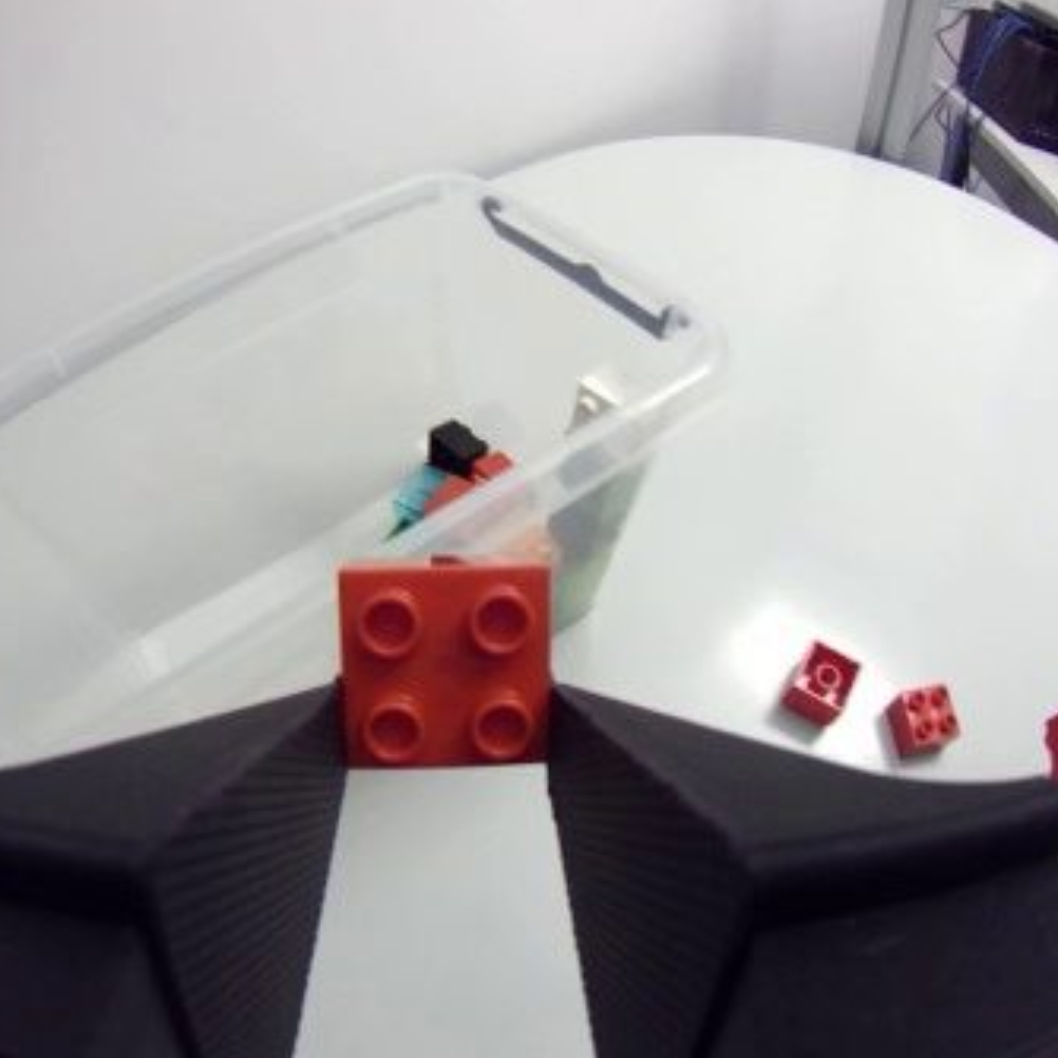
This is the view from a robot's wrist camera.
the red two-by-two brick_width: 31 millimetres
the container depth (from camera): 362 millimetres
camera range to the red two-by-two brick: 104 millimetres
